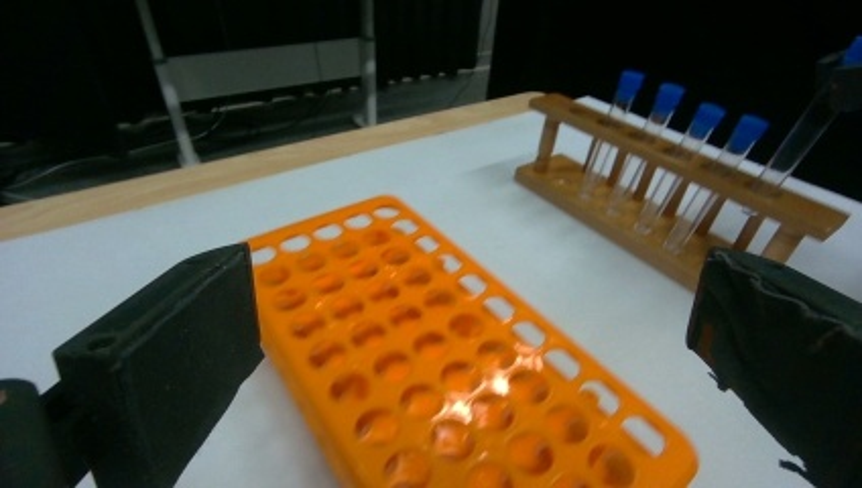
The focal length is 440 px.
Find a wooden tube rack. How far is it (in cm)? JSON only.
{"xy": [551, 175], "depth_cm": 43.3}
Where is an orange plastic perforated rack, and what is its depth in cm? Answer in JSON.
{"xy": [454, 397], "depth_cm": 19.6}
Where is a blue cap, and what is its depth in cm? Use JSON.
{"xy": [753, 127], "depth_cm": 28.5}
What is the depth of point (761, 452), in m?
0.23
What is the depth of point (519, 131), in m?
0.55
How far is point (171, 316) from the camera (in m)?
0.06
